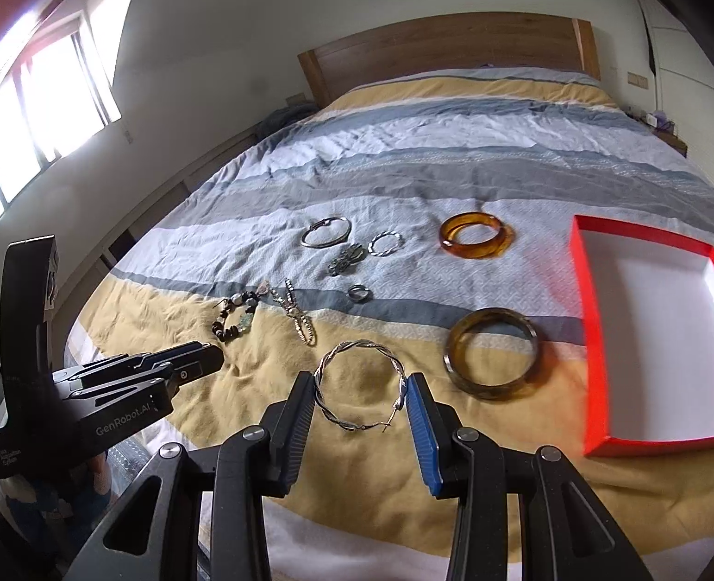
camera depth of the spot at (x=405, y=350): 215 mm.
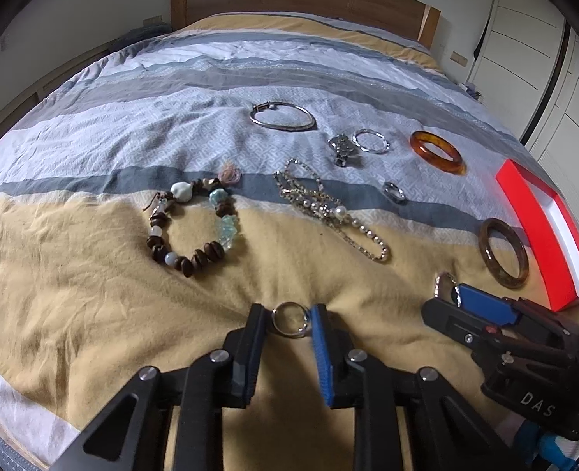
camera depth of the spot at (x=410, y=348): 101 mm.
